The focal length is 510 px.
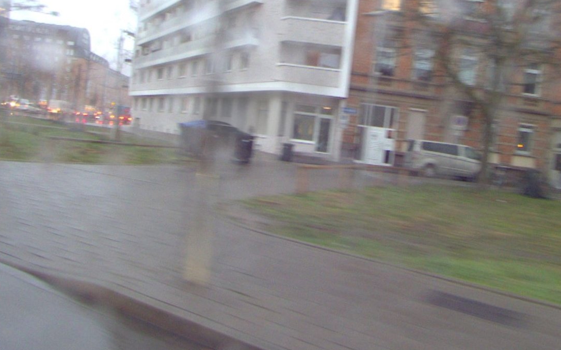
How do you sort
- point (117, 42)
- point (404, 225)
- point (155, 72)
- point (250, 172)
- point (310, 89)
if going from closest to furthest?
1. point (404, 225)
2. point (250, 172)
3. point (117, 42)
4. point (310, 89)
5. point (155, 72)

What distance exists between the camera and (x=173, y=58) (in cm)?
4812

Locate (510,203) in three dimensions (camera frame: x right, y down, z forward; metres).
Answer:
(7.33, 0.86, 15.97)

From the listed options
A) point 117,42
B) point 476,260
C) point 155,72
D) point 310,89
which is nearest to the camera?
point 476,260

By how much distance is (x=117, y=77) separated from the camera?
73.6 ft

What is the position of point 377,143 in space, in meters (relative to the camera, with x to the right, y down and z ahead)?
(5.98, -1.87, 31.14)

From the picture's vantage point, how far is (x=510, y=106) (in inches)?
1229

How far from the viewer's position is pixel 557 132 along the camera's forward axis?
3138 cm

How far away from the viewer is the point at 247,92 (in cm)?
3478

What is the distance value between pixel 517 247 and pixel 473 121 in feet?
80.0

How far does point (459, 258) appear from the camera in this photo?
23.3 ft

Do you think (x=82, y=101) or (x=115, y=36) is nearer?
(x=115, y=36)

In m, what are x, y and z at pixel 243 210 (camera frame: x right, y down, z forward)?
(-0.63, 0.59, 8.93)

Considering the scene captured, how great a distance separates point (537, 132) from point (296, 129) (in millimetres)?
15297

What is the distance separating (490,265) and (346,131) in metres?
24.3

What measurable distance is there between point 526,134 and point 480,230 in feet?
84.7

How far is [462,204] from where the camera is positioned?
13.8 meters

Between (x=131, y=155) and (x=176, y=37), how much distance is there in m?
33.6

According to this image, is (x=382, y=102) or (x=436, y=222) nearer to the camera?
(x=436, y=222)

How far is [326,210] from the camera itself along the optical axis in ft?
32.8

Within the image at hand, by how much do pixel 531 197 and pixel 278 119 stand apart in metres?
16.7

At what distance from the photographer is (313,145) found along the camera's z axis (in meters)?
32.0
